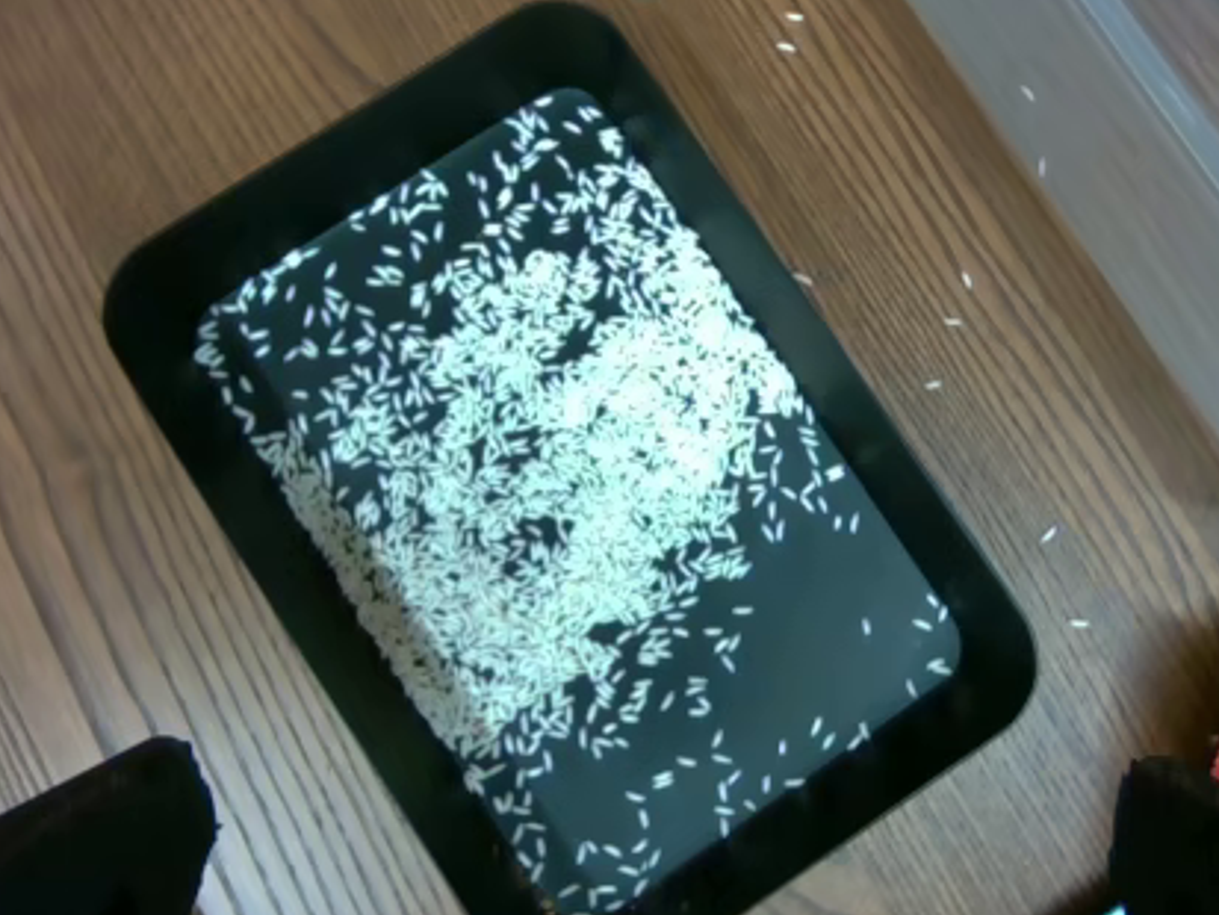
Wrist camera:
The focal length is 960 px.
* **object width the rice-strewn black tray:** 199 millimeters
